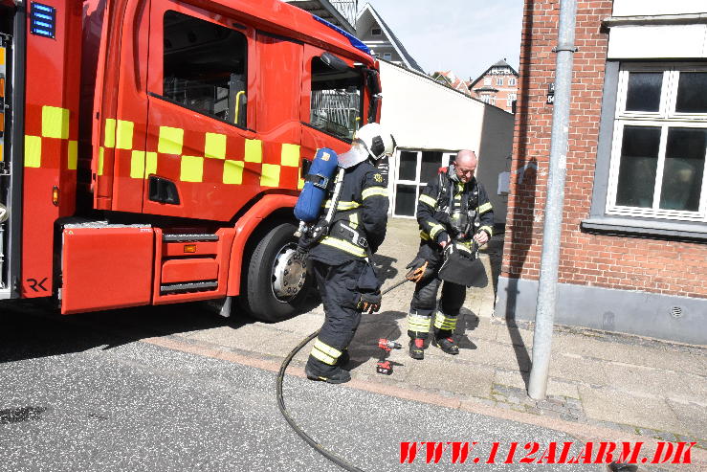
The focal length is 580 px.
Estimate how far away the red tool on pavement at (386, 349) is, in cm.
433.2
